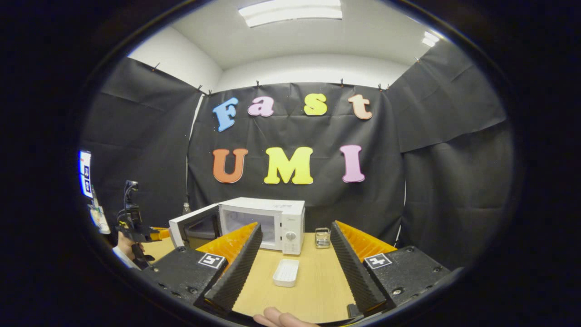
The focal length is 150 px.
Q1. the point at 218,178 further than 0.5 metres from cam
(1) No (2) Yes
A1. 2

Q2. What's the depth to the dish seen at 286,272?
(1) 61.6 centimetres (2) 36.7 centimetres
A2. 2

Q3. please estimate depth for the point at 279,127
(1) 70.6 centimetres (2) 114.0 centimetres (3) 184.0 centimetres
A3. 2

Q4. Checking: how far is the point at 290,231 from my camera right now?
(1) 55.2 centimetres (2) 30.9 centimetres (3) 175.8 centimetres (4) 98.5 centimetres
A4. 1

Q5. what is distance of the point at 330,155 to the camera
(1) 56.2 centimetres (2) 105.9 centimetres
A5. 2

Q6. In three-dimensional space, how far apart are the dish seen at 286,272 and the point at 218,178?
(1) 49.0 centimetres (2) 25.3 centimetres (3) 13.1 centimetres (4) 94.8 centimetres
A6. 4

